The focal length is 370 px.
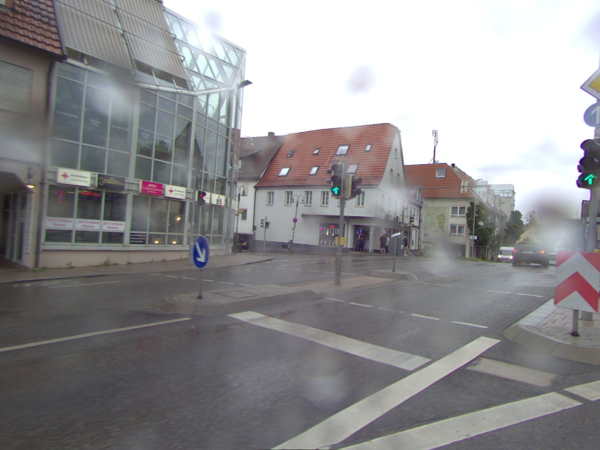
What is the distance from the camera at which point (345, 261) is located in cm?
3296

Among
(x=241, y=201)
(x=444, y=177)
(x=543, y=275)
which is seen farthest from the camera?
(x=444, y=177)

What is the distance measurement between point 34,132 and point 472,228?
53389 millimetres

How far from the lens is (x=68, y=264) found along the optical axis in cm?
1197

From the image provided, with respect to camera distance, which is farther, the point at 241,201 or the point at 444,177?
the point at 444,177

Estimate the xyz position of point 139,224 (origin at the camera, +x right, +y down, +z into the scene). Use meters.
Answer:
(-6.56, -0.01, 15.10)

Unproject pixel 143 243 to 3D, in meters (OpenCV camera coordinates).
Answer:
(-5.83, 0.66, 13.77)

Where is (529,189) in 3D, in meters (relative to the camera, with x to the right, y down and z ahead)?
(3.29, -0.49, 5.29)

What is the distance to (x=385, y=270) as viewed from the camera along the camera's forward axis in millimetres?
11504

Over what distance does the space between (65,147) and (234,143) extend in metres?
9.62

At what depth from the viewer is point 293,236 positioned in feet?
117

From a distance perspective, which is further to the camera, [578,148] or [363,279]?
[363,279]

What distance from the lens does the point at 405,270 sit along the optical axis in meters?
11.8

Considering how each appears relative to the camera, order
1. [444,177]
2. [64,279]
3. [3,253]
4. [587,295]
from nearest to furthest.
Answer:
[587,295] → [64,279] → [3,253] → [444,177]

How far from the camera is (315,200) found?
34608 mm

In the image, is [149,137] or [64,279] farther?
[149,137]

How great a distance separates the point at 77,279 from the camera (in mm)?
12089

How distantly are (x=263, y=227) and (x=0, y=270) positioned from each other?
25.1m

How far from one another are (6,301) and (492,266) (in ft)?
48.3

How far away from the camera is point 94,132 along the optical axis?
19.4 m

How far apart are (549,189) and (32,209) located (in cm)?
1285

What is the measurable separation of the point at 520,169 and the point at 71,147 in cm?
1245

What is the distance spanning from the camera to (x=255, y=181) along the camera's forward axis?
38.1m
